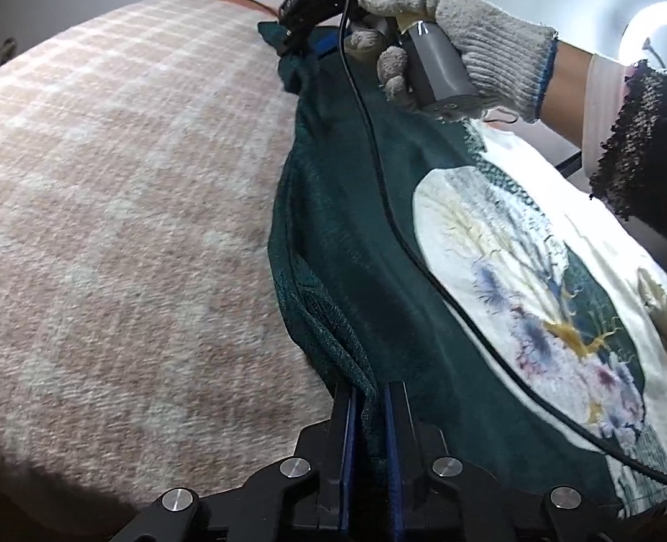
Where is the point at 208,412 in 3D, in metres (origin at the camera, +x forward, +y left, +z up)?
(0.109, 0.040, -0.043)

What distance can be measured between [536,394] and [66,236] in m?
0.233

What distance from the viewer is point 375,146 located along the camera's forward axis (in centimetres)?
26.8

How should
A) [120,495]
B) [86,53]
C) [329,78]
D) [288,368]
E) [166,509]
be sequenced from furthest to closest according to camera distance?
1. [329,78]
2. [86,53]
3. [288,368]
4. [120,495]
5. [166,509]

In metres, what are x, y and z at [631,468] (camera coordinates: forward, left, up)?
(0.169, -0.192, -0.127)

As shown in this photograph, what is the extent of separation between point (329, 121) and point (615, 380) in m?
0.295

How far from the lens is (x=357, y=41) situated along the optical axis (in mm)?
208

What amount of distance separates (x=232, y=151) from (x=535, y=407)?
21.2 cm

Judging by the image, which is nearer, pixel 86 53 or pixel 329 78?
pixel 86 53

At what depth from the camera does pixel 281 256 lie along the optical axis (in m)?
0.154

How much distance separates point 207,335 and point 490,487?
100 mm

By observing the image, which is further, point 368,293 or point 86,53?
point 86,53

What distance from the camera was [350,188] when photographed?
218mm

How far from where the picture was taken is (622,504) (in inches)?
5.91

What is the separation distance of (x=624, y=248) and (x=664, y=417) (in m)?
0.291

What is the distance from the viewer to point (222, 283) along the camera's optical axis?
0.143 meters

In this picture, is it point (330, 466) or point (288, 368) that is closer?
point (330, 466)

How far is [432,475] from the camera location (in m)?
0.071

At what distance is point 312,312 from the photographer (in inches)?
5.52

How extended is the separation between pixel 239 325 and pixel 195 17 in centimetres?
37.1

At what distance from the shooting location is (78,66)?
199 mm

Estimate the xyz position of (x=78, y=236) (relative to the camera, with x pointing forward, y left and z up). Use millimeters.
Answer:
(127, 101, 15)

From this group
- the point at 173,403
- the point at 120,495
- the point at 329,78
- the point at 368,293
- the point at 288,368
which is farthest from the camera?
the point at 329,78
